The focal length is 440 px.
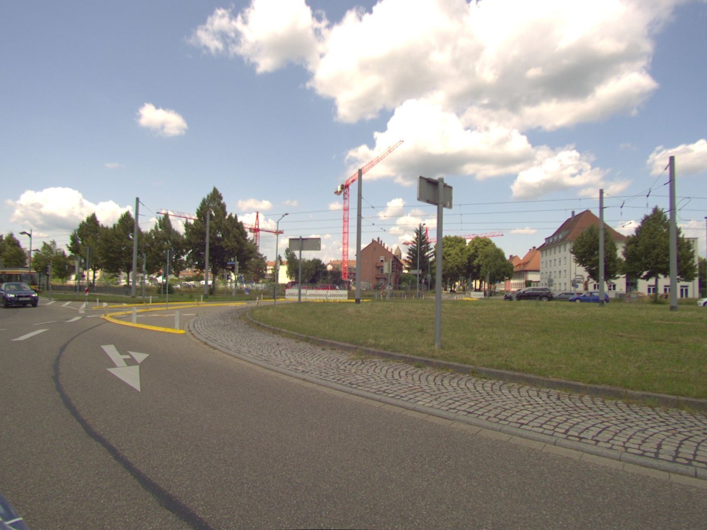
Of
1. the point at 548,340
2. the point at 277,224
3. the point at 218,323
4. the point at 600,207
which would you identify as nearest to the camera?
the point at 548,340

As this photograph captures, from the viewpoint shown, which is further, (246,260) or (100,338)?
(246,260)

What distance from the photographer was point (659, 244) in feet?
184

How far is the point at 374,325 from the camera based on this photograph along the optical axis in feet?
40.6

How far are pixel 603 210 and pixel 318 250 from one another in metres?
22.5

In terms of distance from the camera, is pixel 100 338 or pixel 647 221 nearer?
pixel 100 338

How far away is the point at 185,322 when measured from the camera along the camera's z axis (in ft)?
53.5

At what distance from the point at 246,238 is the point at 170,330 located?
5180cm

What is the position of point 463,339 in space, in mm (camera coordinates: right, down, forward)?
(2334, 1547, 9582)

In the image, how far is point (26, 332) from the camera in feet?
41.7

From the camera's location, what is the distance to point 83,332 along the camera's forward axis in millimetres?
12789

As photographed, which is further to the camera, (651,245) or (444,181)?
(651,245)

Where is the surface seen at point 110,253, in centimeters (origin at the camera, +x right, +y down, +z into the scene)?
(-3921, -181, 6892)

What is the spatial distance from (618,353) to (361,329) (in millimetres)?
5470

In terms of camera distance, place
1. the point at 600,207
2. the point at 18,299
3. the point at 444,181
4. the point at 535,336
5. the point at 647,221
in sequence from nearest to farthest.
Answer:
the point at 444,181, the point at 535,336, the point at 18,299, the point at 600,207, the point at 647,221

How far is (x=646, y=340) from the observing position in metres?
9.64

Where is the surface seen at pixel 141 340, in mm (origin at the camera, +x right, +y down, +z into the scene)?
(-5459, 1875, 11006)

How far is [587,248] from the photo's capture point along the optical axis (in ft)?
226

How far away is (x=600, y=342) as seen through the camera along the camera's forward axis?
9.50 m

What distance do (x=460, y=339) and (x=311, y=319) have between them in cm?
626

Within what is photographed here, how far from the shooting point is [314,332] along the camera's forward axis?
10652mm

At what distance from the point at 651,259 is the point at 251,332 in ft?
197

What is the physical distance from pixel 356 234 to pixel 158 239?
46349mm
